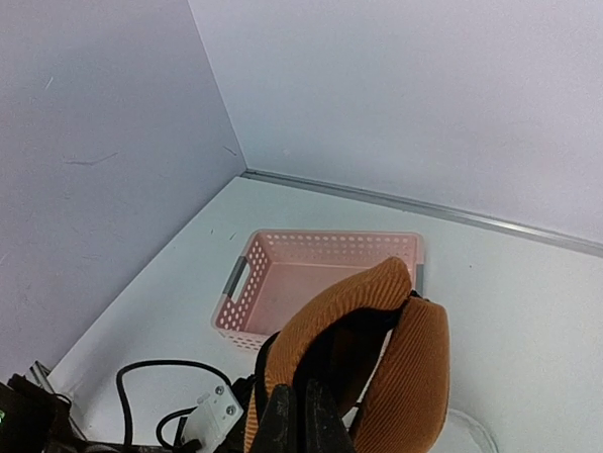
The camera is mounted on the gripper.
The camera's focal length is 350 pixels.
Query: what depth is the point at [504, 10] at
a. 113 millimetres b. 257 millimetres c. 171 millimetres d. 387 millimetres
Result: d
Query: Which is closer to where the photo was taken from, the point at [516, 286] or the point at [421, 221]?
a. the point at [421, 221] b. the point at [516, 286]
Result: b
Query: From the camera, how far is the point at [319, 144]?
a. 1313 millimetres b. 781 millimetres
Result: b
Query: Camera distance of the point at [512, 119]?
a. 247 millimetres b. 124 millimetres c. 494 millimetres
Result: c
